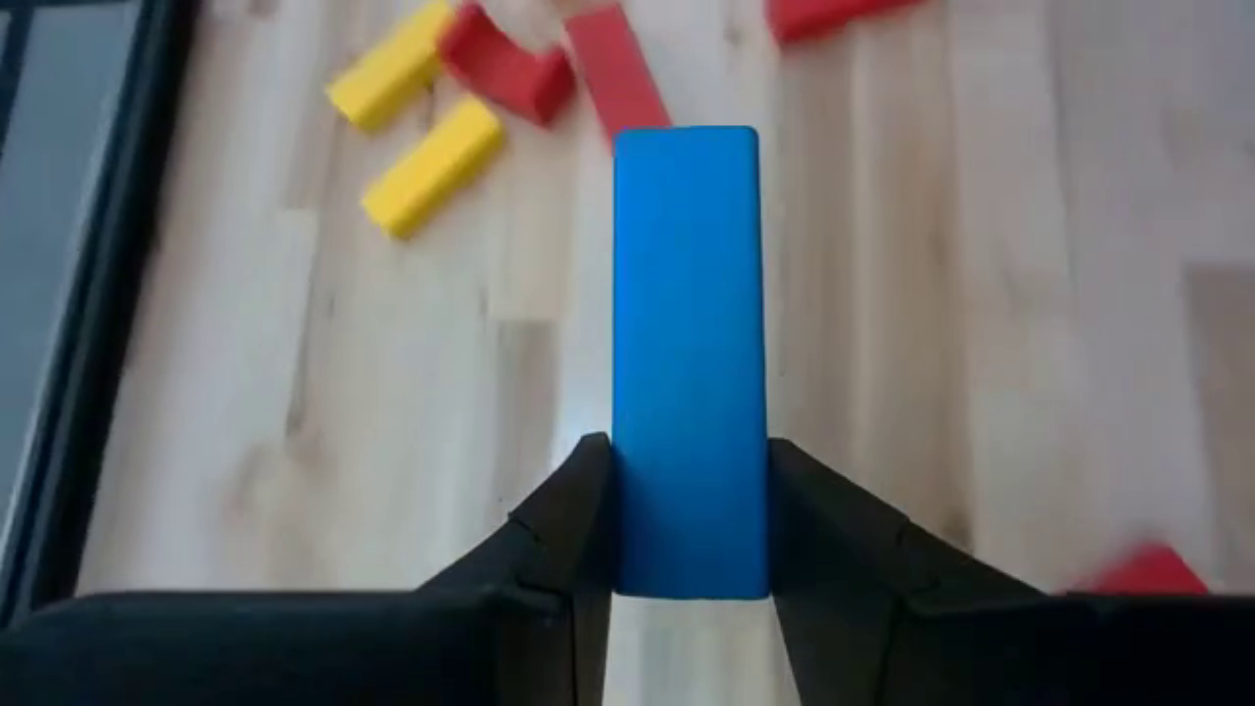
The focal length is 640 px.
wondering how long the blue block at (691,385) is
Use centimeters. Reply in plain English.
The estimate for the length of the blue block at (691,385) is 7.4 cm.
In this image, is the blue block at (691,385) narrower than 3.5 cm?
yes
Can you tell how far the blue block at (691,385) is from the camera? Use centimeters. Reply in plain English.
Seen from the camera, the blue block at (691,385) lies at a depth of 9.8 cm.
